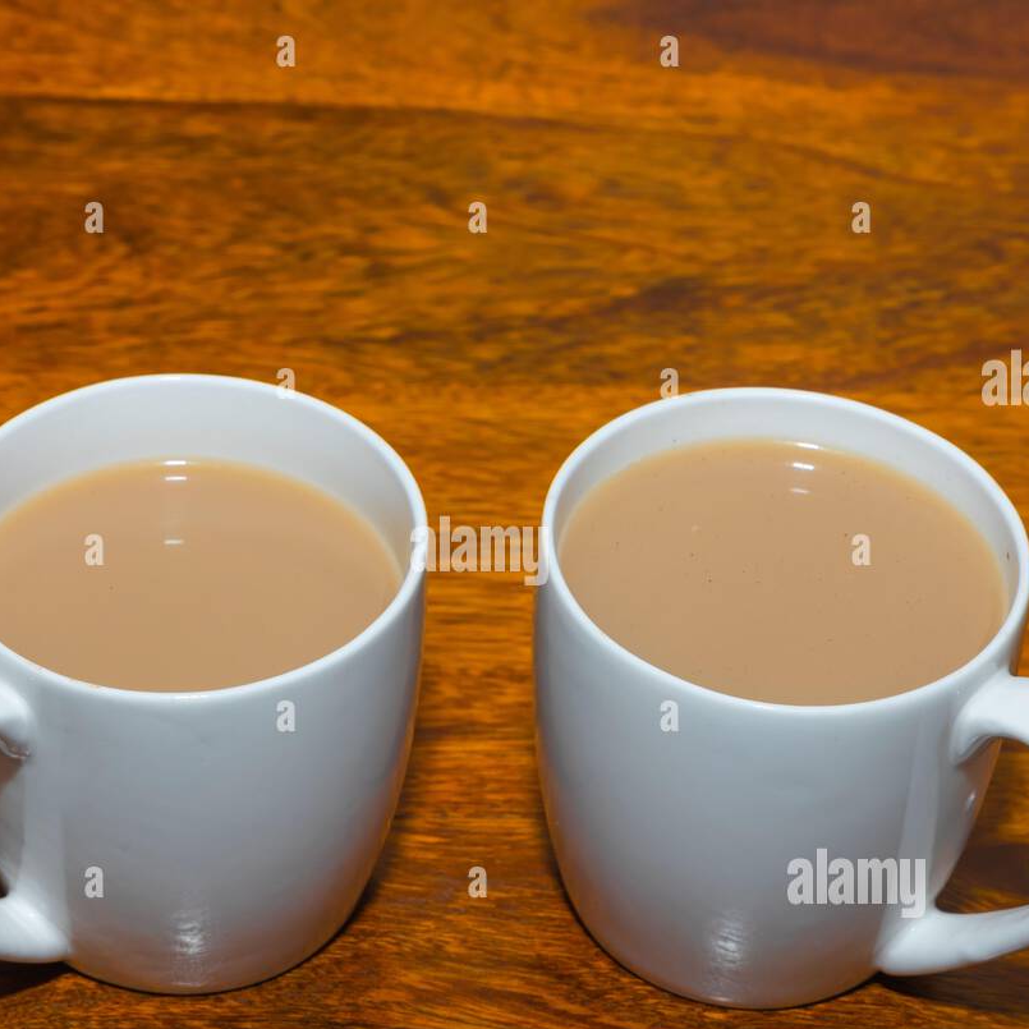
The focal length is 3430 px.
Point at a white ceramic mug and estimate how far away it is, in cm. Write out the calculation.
Pixel: (152, 763)
Endpoints: (63, 958), (281, 390)
Apparent span = √((281 - 63)² + (958 - 390)²) = 608 px
Physical span ≈ 11.1 cm
Distance from the camera = focal length × physical span / apparent span = 3430 × 11.1 / 608 = 62.6 cm
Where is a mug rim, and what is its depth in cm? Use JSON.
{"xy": [180, 696], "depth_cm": 59.2}
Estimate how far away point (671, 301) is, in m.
0.82
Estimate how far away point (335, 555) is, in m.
0.66
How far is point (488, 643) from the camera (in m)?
0.73
